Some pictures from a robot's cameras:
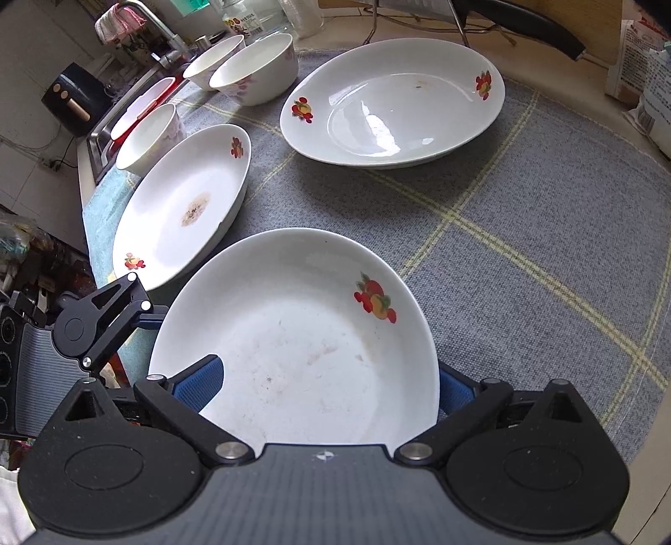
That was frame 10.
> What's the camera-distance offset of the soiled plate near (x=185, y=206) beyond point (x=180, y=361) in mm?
around 110 millimeters
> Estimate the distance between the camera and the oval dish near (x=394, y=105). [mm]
around 226 millimeters
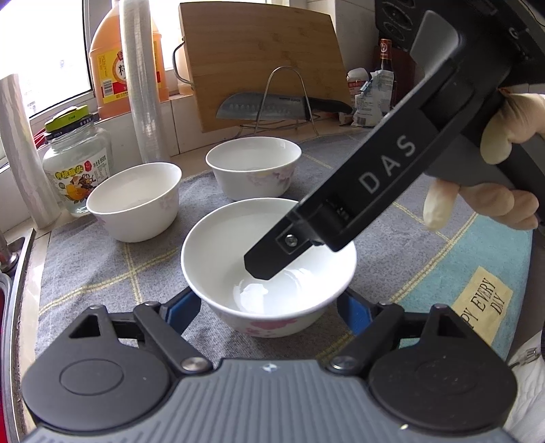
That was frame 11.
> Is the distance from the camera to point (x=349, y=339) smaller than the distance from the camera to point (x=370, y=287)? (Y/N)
Y
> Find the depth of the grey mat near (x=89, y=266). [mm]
around 213 millimeters
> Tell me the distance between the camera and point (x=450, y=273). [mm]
around 196 millimeters
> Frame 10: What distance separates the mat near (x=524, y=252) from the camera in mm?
around 154 millimeters
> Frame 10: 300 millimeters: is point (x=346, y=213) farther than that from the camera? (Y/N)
N
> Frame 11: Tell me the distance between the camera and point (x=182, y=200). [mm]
around 296 millimeters
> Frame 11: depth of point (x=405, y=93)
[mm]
around 573 millimeters
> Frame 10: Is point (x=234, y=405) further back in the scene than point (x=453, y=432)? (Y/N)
Y
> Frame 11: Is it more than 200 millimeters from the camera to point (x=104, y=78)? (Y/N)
Y
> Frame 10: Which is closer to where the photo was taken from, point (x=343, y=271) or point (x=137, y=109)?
point (x=343, y=271)
